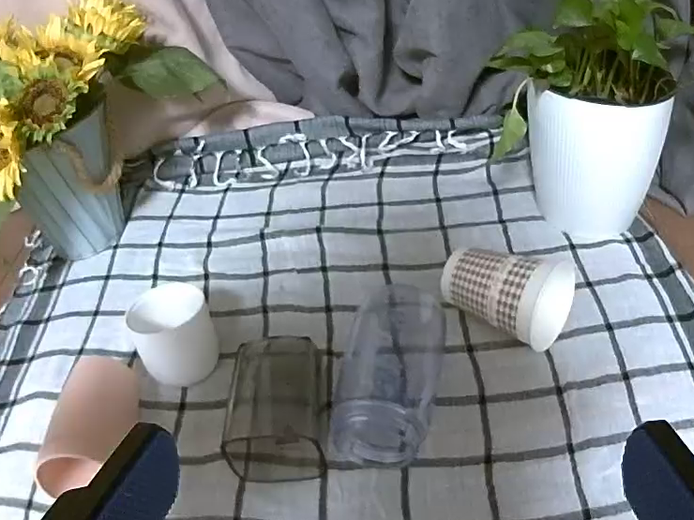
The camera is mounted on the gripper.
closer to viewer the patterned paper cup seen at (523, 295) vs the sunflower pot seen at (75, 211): the patterned paper cup
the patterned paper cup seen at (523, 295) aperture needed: 59 mm
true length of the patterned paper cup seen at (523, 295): 107 mm
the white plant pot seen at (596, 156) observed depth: 485 mm
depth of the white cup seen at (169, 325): 440 mm
